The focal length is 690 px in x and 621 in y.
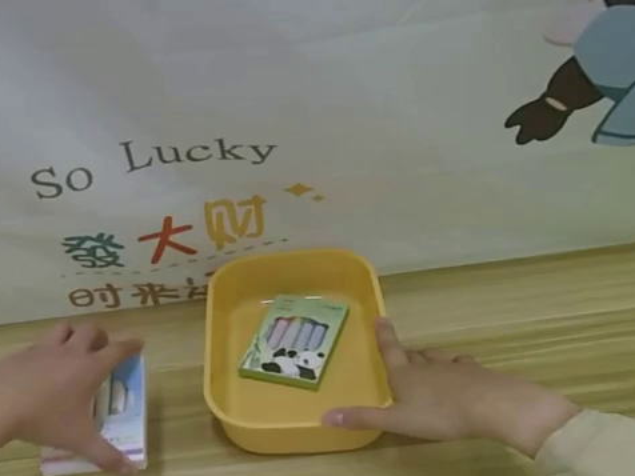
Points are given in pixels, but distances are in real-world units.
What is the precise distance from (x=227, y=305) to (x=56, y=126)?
25.8 cm

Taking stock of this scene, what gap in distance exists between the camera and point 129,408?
0.507 meters

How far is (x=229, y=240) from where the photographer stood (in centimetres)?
69.3

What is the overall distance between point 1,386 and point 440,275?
0.514 metres

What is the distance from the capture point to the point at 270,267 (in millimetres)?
697

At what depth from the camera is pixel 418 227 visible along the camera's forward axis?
72.6 centimetres

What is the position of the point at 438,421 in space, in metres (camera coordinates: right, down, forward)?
(0.083, 0.142, 0.491)

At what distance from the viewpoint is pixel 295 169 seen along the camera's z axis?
2.064 feet

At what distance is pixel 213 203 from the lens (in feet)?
2.147

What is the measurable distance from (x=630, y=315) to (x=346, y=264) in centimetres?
26.4

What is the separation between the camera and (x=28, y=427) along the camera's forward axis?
40.3 cm

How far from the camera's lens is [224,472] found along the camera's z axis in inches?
22.43

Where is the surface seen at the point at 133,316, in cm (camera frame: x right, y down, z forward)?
(-20.5, 9.7, 74.7)

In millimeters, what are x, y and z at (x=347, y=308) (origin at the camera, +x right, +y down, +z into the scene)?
(29, 81, 718)

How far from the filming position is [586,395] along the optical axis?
61.7cm
